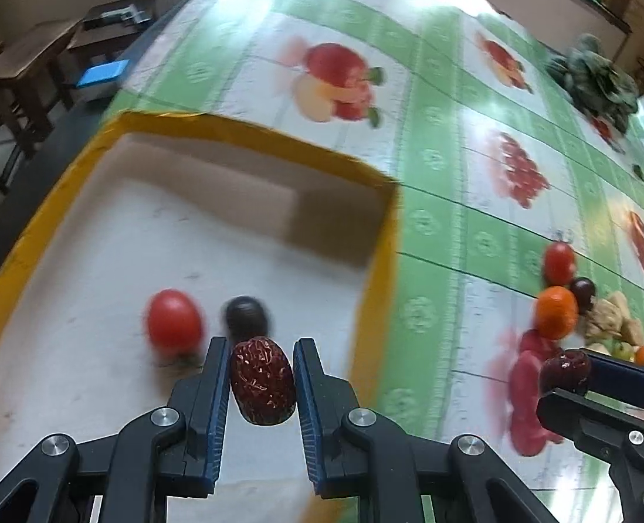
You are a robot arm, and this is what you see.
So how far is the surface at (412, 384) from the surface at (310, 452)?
Roughly 13.3 cm.
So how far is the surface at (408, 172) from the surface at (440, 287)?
Roughly 9.5 cm.
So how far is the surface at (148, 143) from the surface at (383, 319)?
Roughly 19.2 cm.
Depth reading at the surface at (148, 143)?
Somewhere near 22.0 cm.
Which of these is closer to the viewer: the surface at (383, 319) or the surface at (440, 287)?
the surface at (383, 319)
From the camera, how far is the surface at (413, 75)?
31.1 cm.
